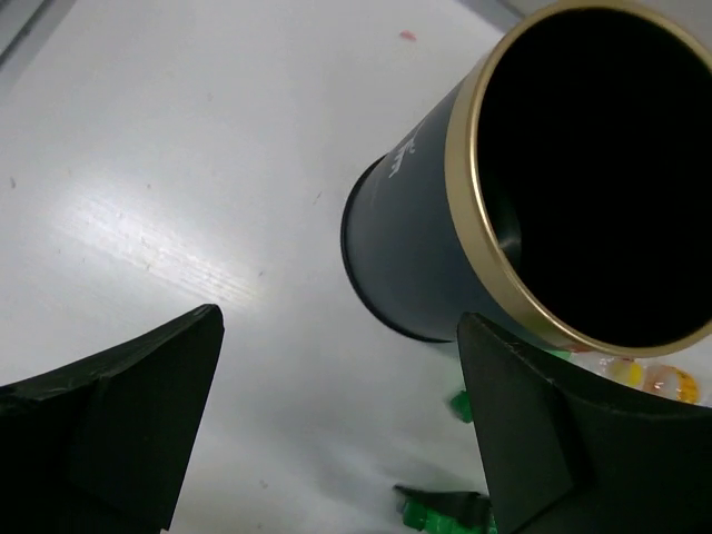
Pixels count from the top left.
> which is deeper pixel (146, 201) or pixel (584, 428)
Pixel (146, 201).
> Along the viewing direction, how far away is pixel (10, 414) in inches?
About 2.4 inches.
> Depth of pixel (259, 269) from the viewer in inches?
About 17.9 inches.
